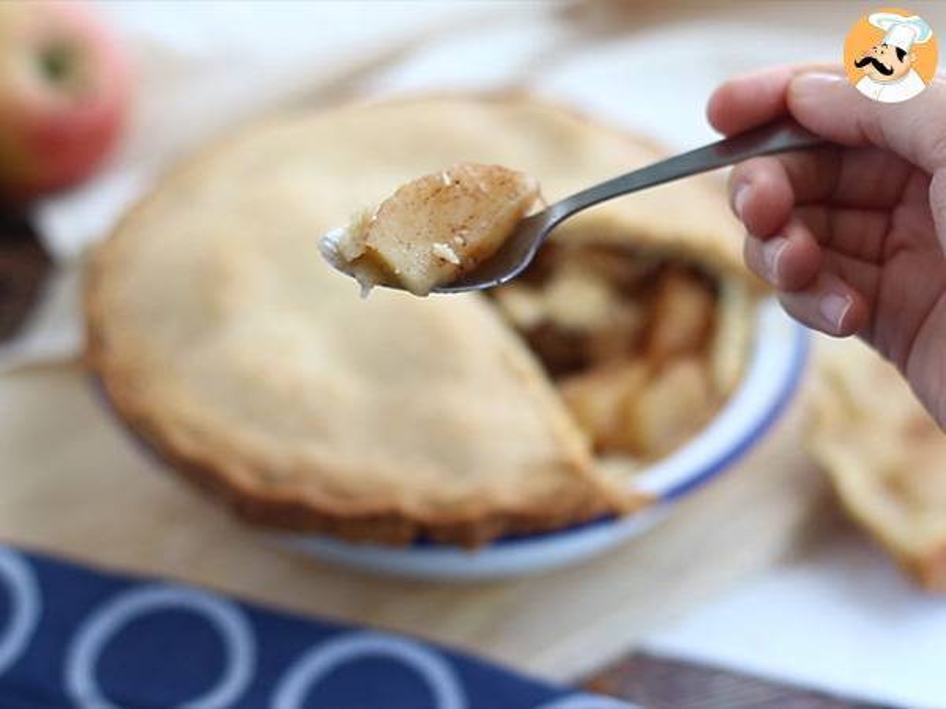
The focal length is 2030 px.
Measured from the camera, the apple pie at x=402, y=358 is 66.0 centimeters away.
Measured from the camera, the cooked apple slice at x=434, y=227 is 46.7 centimeters away.
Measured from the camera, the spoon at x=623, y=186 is 47.9 centimeters away.
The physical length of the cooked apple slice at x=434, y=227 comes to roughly 5.0 centimeters.
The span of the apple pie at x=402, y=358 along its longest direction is 21.9 centimeters.
